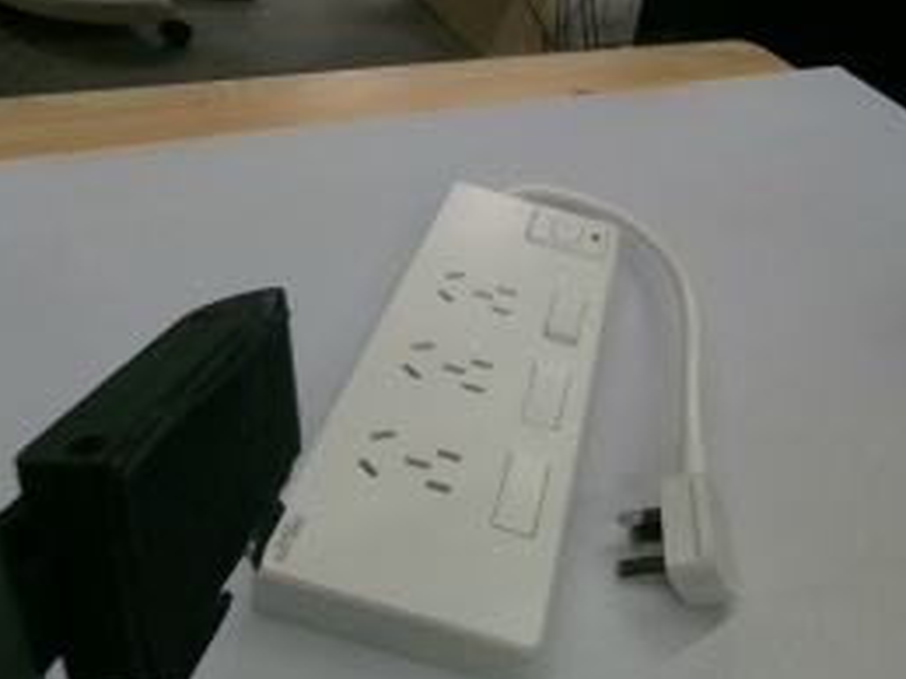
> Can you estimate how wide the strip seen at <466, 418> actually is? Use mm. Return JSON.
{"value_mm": 84}
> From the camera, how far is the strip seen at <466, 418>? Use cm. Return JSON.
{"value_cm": 26.7}
